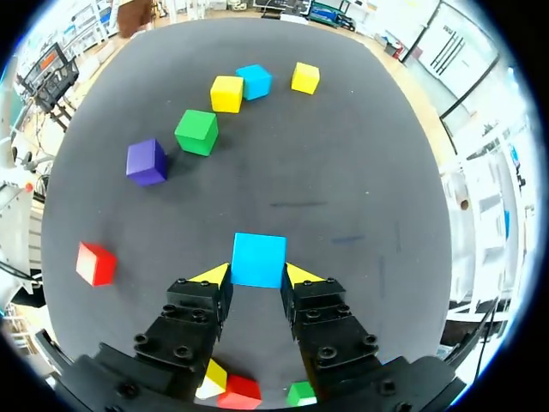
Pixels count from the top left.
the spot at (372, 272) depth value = 15 centimeters.
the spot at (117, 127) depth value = 16 centimeters.
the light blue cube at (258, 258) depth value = 10 centimeters.
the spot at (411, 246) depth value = 17 centimeters.
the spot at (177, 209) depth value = 15 centimeters.
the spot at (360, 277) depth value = 15 centimeters.
